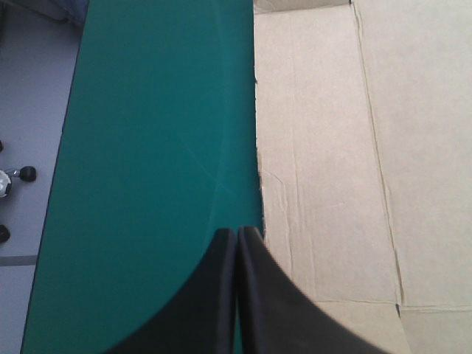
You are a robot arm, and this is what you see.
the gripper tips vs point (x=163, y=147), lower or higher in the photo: lower
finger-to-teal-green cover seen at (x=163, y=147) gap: 0.247 m
